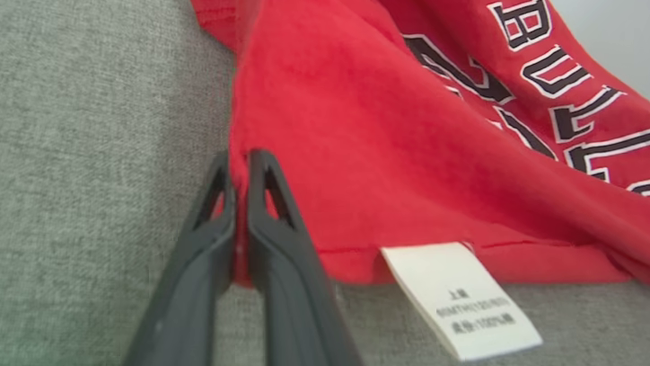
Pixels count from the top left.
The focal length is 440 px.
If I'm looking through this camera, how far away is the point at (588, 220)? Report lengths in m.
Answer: Roughly 0.183 meters.
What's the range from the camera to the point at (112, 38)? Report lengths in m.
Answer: Depth: 0.126 meters.
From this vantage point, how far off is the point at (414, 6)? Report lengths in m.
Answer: Approximately 0.230 meters.
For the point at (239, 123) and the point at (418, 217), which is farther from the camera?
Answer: It would be the point at (418, 217).
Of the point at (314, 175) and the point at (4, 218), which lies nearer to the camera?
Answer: The point at (4, 218) is in front.
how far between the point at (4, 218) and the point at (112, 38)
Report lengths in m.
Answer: Best guess: 0.070 meters.
